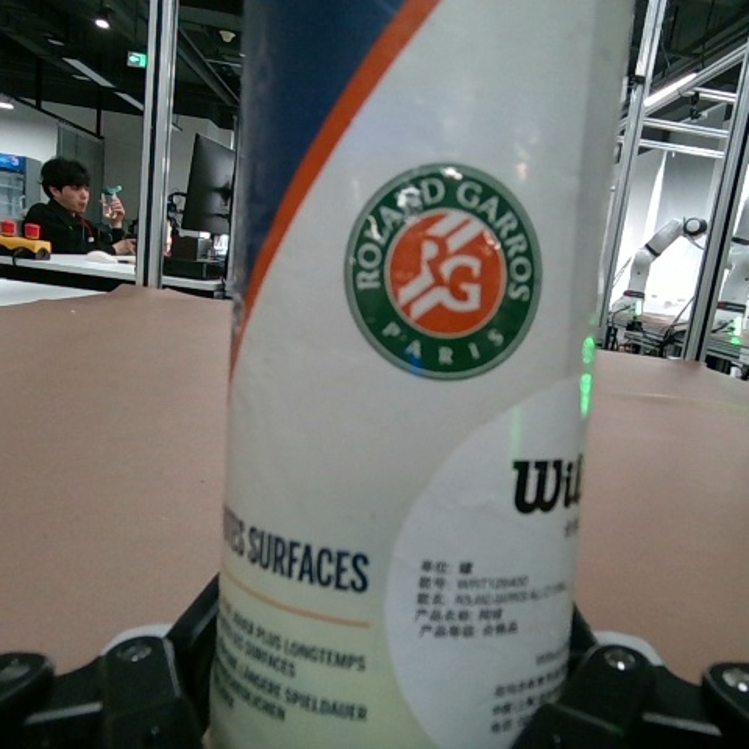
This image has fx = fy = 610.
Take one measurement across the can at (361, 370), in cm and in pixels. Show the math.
Actual size ~ 5.9 cm
Edge pixels: (233, 363), (590, 383)
Size in the image = sqrt((590 - 233)**2 + (383 - 363)**2) = 358 px
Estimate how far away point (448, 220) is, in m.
0.087
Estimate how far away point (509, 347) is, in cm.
9.2
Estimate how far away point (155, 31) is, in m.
1.147
